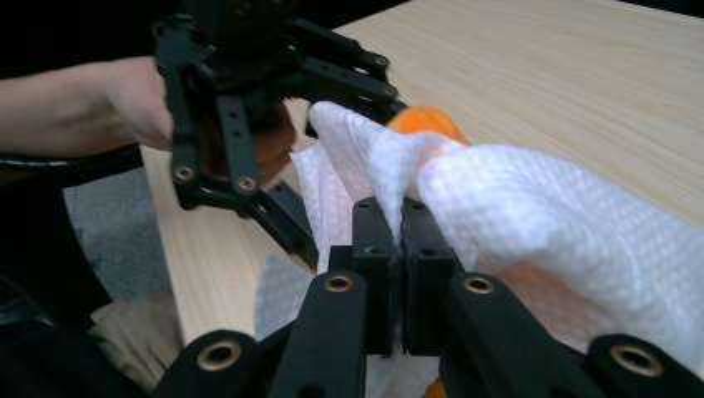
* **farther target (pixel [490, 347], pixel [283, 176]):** pixel [283, 176]
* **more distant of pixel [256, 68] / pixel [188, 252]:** pixel [188, 252]
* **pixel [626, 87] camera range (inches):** 13.1
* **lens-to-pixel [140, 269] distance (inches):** 44.5
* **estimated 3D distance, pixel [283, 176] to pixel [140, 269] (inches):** 40.8
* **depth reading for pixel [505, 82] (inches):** 14.5
